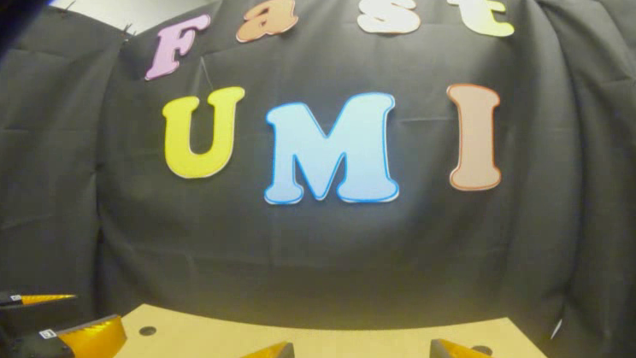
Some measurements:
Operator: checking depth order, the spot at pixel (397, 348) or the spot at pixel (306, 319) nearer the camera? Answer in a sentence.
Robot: The nearer to the camera, of the spot at pixel (397, 348) and the spot at pixel (306, 319), is the spot at pixel (397, 348).
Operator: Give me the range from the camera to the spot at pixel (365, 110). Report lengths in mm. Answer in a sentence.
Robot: Measured from the camera, the spot at pixel (365, 110) is 684 mm away.
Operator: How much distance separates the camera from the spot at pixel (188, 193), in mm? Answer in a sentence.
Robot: In this image, the depth of the spot at pixel (188, 193) is roughly 756 mm.
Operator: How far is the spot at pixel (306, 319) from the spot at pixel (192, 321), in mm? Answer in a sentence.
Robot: Going straight from the spot at pixel (306, 319) to the spot at pixel (192, 321) covers 325 mm.
